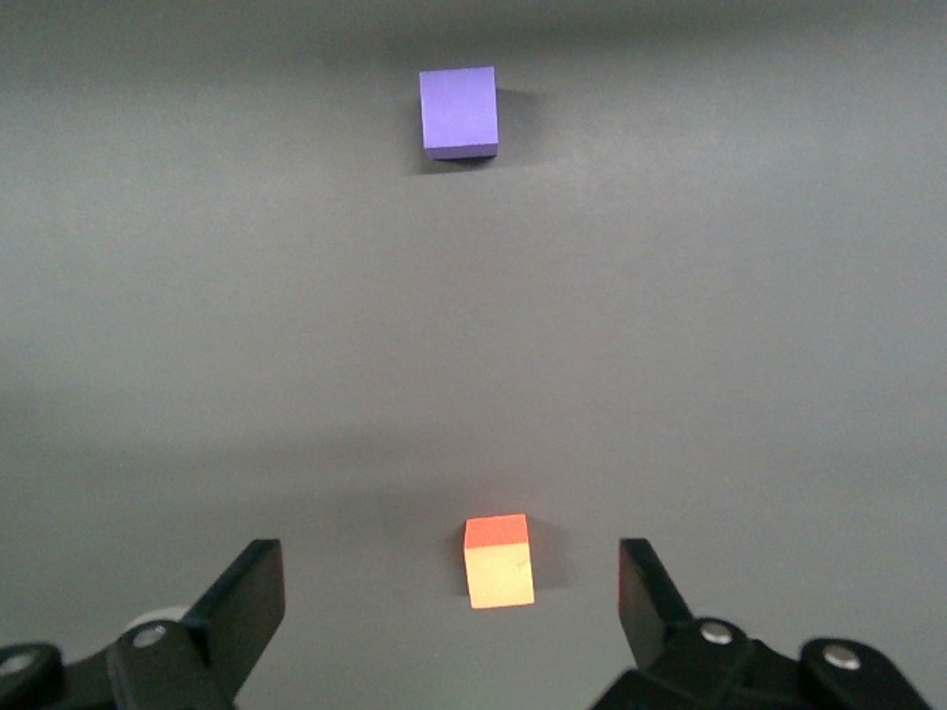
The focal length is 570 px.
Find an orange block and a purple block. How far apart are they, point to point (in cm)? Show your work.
Orange block: pixel (494, 540), depth ≈ 54.2 cm
Purple block: pixel (459, 96), depth ≈ 46.5 cm
Difference across the image ≈ 38.7 cm
Depth difference = 54.2 - 46.5 = 7.7 cm
Straight-line distance = √(difference across the image² + depth difference²) = √(38.7² + 7.7²) = 39.5 cm
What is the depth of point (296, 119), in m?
0.53
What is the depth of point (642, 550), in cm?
13.8
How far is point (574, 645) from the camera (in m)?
0.61
